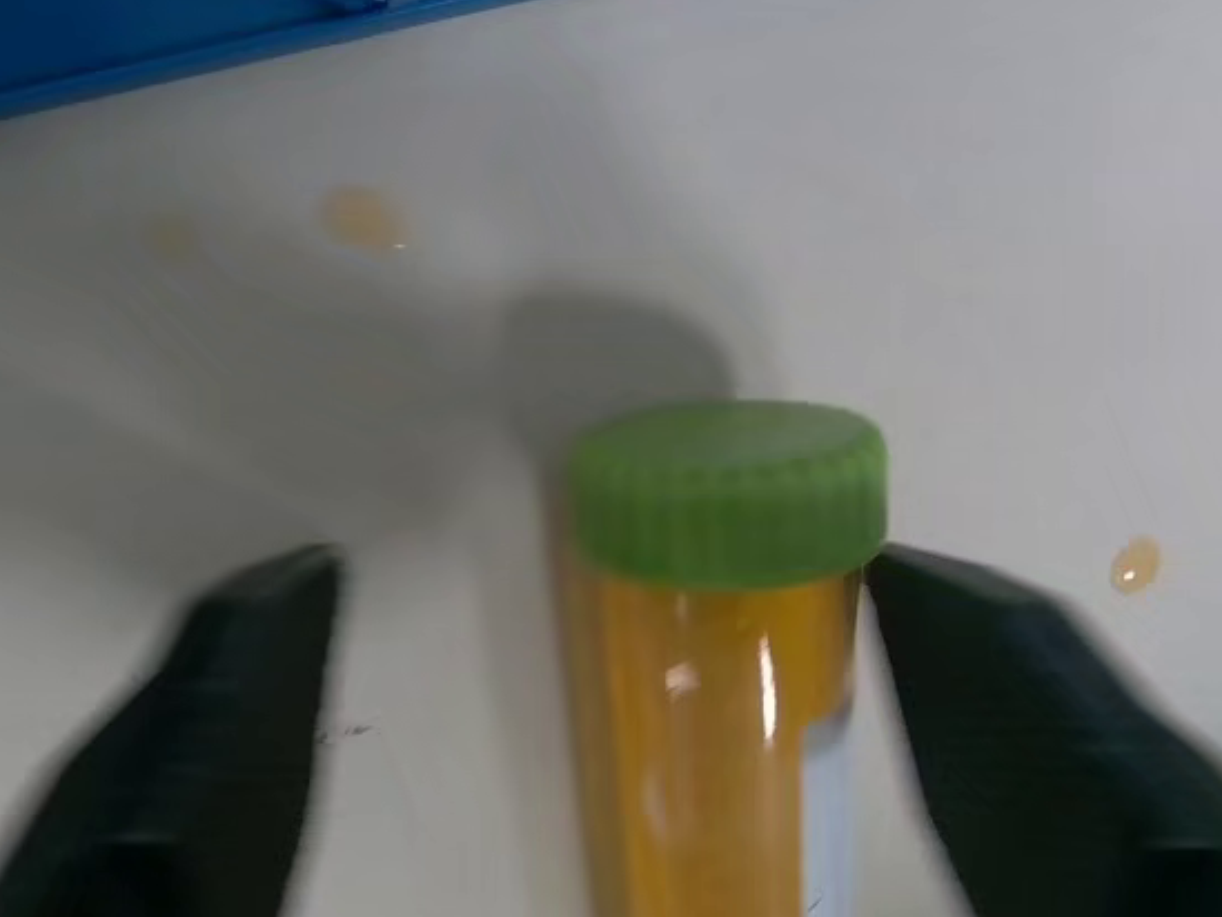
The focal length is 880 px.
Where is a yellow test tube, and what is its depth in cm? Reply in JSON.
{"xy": [724, 517], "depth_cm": 8.4}
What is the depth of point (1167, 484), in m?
0.13
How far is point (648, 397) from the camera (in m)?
0.11
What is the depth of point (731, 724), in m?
0.10
